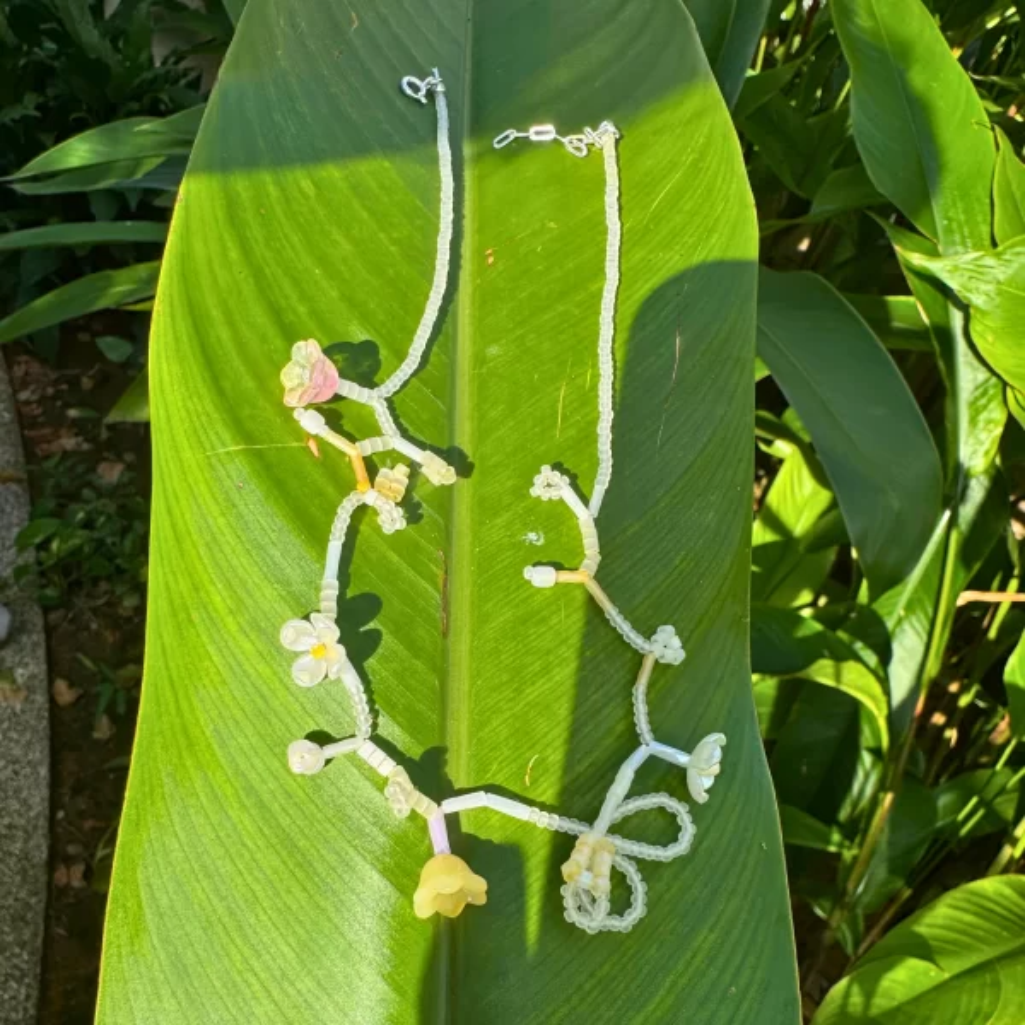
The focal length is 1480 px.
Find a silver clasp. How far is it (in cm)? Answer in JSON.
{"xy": [554, 135], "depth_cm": 38.0}
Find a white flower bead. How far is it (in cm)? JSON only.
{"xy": [704, 766], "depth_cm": 34.5}
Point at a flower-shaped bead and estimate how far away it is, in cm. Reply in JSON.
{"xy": [448, 887], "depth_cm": 32.4}
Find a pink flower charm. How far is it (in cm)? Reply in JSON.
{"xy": [308, 374], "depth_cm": 35.3}
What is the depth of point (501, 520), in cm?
36.7
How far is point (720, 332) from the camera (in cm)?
37.3
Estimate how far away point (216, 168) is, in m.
0.362
